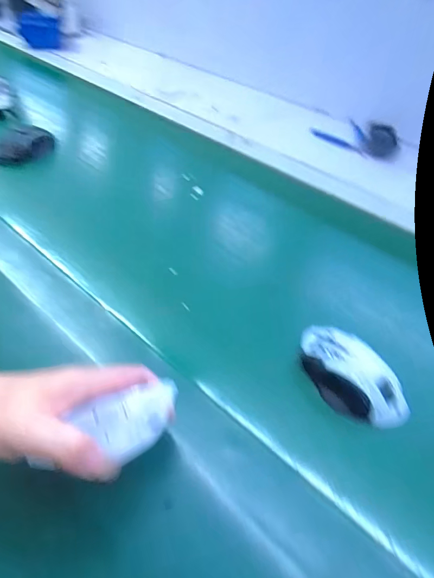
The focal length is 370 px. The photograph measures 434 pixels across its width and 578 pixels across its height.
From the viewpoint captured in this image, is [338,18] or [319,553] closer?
[319,553]

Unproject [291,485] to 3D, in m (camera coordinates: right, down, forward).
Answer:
(0.063, 0.167, 0.313)

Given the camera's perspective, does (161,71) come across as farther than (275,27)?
No

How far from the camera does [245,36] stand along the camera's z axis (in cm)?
131.3

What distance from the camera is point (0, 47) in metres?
1.054

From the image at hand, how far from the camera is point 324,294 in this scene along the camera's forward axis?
2.629 feet

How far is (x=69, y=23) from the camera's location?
1.059 meters

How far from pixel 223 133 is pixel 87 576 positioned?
28.31 inches

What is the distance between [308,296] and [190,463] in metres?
0.563

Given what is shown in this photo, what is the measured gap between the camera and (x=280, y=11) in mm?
1234

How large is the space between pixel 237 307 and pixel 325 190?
1.064 feet

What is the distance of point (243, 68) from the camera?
4.721ft

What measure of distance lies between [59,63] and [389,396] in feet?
3.500

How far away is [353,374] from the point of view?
1.185ft

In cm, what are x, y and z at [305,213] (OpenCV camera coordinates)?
(17.2, -14.7, 71.7)

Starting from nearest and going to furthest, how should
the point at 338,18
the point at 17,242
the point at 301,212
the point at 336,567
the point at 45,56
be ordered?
the point at 336,567, the point at 17,242, the point at 301,212, the point at 45,56, the point at 338,18

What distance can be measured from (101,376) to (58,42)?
1.129 meters

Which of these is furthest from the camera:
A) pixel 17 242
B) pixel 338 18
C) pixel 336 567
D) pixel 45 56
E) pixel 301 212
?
pixel 338 18

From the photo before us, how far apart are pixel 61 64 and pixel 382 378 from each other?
104.3cm

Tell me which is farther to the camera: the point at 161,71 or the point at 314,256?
the point at 161,71

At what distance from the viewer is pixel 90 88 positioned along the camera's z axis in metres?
0.852

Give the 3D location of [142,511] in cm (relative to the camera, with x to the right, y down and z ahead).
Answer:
(-6.0, 17.8, 29.5)

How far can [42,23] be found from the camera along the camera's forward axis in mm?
1003
